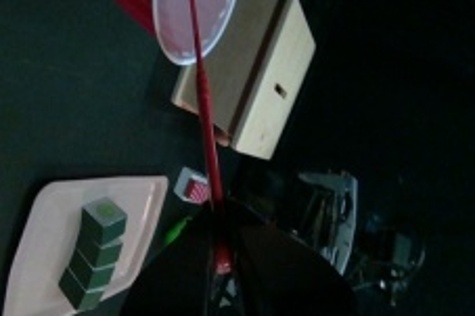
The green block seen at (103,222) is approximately 46 millimetres in width.
